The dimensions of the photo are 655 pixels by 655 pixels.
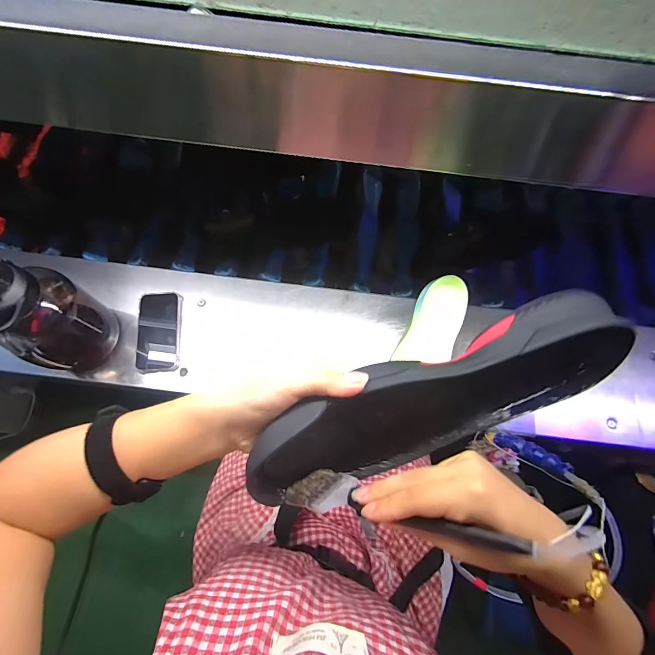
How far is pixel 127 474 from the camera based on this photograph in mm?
238

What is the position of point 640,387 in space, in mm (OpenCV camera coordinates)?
(641, 126, 710)

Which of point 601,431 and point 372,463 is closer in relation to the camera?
point 372,463

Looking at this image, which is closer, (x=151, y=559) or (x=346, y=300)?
(x=346, y=300)

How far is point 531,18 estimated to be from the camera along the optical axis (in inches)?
12.76

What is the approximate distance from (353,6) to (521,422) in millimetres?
650

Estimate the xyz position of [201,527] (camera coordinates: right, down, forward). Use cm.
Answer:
(-19.9, 31.6, 51.6)

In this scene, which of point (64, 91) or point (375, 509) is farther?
point (64, 91)

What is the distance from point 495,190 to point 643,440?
616 mm

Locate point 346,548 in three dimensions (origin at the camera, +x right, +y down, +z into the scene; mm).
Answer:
(24, 295, 439)

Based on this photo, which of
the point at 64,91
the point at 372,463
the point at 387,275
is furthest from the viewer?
the point at 387,275

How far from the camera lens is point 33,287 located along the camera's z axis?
450 millimetres

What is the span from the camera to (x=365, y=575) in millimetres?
422

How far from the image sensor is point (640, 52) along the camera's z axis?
0.320 meters

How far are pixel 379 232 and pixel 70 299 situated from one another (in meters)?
0.647

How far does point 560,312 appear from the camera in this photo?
0.267 meters

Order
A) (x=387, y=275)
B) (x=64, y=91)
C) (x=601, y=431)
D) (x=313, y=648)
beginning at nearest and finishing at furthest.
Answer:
(x=313, y=648)
(x=64, y=91)
(x=601, y=431)
(x=387, y=275)

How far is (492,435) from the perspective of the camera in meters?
0.602

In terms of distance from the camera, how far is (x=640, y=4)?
0.347m

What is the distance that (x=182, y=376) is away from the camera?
606 millimetres

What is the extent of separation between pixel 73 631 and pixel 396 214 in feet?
4.935

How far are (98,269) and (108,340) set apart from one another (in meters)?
0.167

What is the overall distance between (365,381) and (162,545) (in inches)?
53.25
